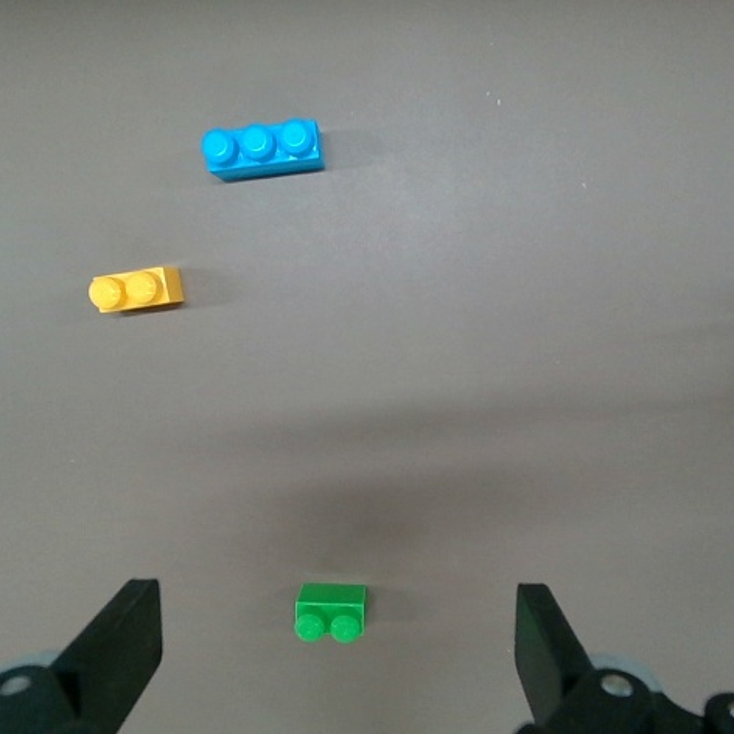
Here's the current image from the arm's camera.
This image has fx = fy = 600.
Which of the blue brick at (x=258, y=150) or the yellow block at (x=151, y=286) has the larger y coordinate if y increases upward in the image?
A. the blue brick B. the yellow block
A. the blue brick
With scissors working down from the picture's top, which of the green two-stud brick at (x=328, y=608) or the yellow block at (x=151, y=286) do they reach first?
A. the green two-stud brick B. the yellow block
B. the yellow block
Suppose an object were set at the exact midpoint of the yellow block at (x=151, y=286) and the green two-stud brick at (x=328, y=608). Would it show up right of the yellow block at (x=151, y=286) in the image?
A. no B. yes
B. yes
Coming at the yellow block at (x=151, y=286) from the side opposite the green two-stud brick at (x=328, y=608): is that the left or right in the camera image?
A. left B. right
A. left
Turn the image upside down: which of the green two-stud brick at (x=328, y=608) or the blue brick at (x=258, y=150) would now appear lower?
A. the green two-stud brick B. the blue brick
B. the blue brick
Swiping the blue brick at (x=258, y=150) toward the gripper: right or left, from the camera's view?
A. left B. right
B. right
